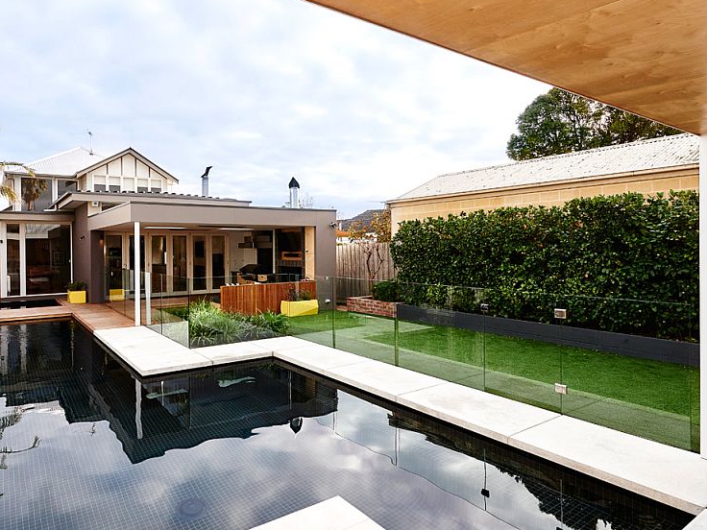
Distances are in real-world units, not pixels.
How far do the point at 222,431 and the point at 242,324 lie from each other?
4.24 m

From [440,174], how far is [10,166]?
16.6 metres

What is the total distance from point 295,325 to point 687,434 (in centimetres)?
708

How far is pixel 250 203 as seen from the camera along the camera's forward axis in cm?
1945

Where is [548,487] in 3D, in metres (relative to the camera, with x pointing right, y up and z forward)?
(1.71, -2.00, 4.76)

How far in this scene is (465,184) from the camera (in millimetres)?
14290

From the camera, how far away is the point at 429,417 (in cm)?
626

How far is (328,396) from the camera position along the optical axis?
23.4ft

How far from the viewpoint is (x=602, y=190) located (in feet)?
35.8

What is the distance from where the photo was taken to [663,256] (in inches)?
369

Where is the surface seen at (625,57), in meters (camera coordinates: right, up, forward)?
(1.40, 1.10, 2.75)

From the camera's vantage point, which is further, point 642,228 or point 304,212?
point 304,212

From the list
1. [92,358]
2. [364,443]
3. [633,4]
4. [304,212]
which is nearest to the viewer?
[633,4]

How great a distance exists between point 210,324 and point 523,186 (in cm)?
789

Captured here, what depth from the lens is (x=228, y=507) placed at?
4.06 meters

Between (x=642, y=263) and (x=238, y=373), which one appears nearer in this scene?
(x=238, y=373)

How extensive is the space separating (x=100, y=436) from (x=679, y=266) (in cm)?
947

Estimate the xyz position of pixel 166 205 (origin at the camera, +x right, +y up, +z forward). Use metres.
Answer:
(-4.49, 1.41, 11.06)

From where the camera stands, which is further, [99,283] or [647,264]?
[99,283]

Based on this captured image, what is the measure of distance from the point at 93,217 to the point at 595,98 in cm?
1410

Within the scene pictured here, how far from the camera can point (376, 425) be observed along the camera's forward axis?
6103 mm

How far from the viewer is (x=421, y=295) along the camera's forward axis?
385 inches

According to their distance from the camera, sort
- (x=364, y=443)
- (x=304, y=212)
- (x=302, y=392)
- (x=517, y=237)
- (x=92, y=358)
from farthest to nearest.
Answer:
(x=304, y=212) > (x=517, y=237) > (x=92, y=358) > (x=302, y=392) > (x=364, y=443)
